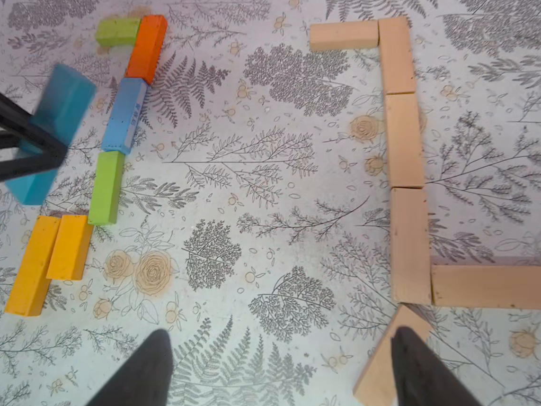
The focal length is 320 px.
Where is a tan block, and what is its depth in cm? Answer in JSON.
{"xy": [343, 34], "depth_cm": 35.5}
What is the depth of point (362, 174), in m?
0.313
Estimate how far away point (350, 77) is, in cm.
35.1
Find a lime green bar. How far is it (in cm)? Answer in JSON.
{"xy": [110, 166], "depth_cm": 34.8}
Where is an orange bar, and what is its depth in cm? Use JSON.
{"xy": [150, 36], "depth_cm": 40.1}
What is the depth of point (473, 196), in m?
0.289
